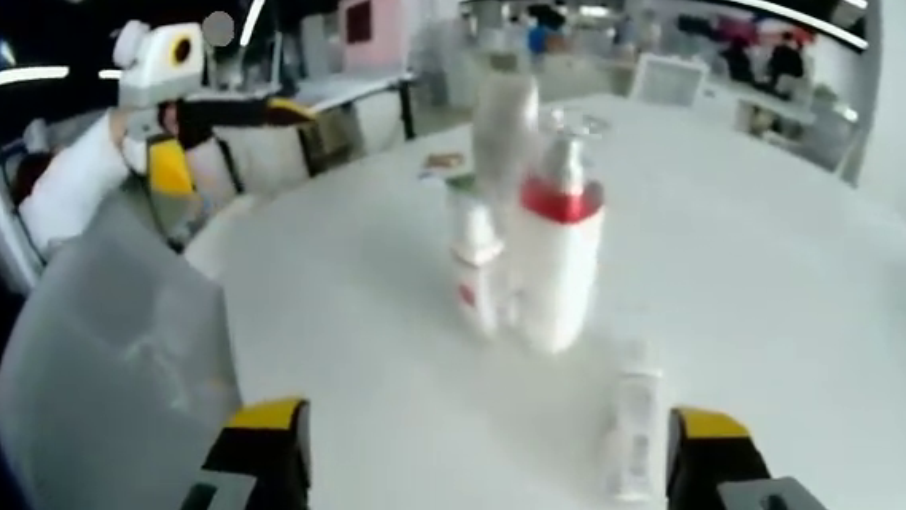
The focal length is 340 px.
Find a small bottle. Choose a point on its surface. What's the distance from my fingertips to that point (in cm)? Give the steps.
Where the fingertips would meet: pixel (511, 391), depth ≈ 12.8 cm
Small bottle: pixel (559, 219), depth ≈ 16.9 cm
Forward = object depth − fingertip depth = 16.9 − 12.8 = 4.1 cm
Right of the fingertips ≈ 2.7 cm
Down from the fingertips ≈ -7.3 cm
Distance = √(forward² + right² + down²) = √(4.1² + 2.7² + (-7.3)²) = 8.8 cm
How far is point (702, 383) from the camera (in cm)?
20.2
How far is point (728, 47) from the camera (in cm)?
241.4
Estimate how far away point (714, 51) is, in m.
2.515
